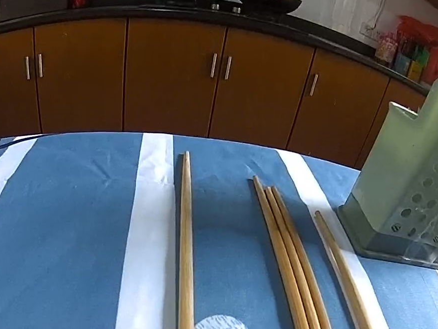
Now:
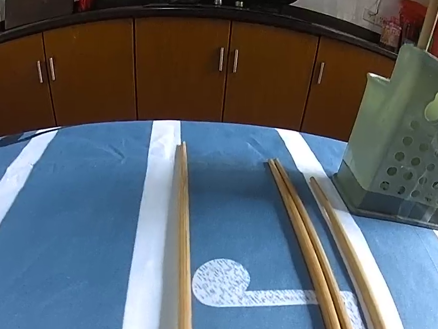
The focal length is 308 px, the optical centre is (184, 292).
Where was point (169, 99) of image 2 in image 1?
[157, 103]
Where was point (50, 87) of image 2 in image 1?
[36, 84]
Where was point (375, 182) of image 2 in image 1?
[387, 224]
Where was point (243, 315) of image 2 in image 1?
out of view
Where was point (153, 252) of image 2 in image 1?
[142, 305]
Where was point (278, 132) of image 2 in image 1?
[279, 154]
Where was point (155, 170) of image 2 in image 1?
[144, 197]
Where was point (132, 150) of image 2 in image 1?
[119, 169]
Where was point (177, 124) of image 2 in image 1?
[169, 139]
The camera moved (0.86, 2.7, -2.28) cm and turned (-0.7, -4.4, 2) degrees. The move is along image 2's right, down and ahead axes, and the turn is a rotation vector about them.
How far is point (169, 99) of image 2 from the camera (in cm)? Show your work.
Same point in image 1: (157, 103)
Lens distortion: too large to triangulate
Estimated depth ≈ 109.0 cm
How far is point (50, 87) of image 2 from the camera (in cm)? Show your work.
Same point in image 1: (36, 84)
Lens distortion: too large to triangulate
Estimated depth ≈ 98.3 cm
